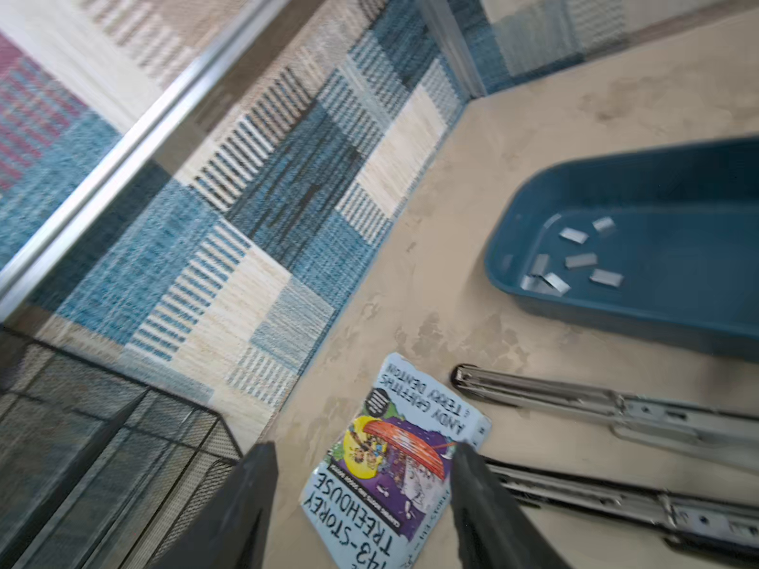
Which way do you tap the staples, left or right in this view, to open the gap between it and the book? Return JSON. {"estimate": "right"}
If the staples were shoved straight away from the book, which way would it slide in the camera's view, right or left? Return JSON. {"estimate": "right"}
